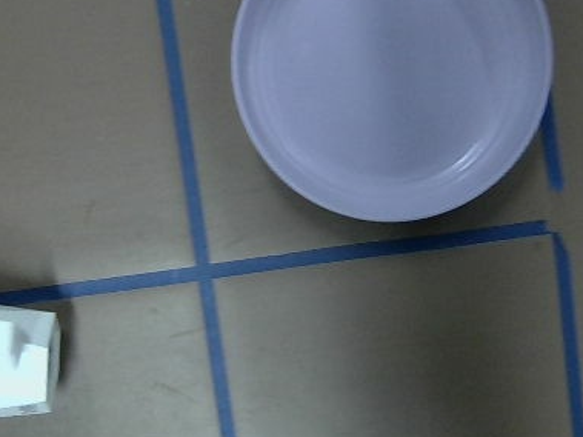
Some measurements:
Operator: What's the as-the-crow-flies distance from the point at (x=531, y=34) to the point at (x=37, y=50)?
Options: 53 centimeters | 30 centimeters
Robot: 30 centimeters
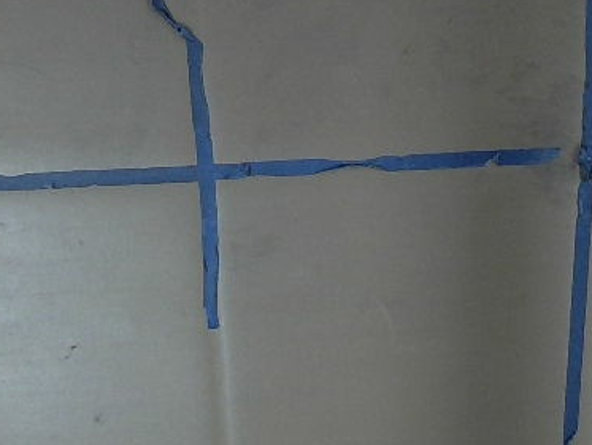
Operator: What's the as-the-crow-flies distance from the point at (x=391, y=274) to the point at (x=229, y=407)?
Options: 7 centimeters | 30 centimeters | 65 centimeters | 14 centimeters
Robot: 14 centimeters
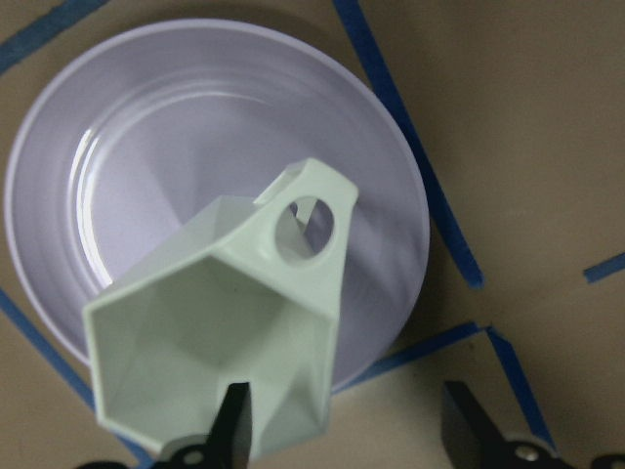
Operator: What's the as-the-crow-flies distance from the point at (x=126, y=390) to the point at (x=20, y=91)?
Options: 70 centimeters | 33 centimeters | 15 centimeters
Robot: 15 centimeters
